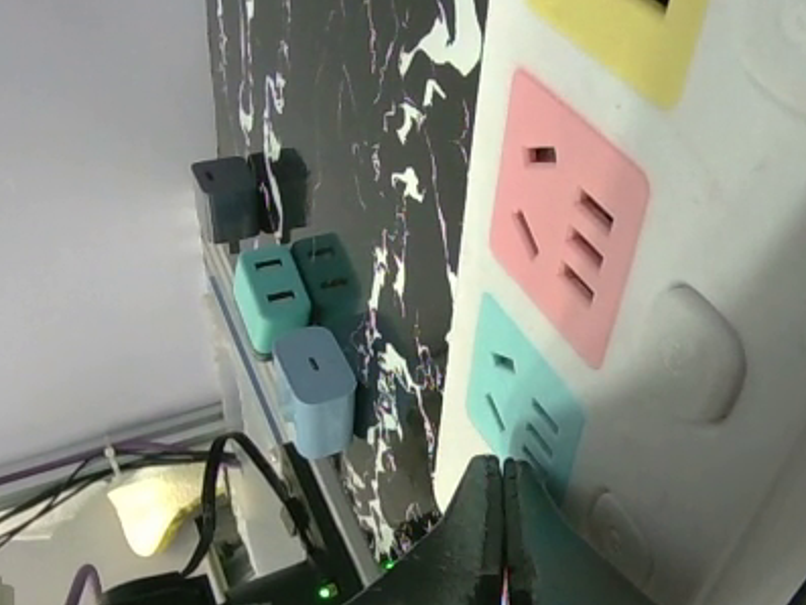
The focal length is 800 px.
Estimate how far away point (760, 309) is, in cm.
8.6
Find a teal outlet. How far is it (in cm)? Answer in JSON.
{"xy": [275, 307], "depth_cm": 36.5}
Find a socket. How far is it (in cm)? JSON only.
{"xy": [573, 199], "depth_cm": 11.1}
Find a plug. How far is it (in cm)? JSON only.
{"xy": [230, 206], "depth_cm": 40.2}
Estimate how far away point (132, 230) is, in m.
0.579
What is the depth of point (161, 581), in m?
0.428
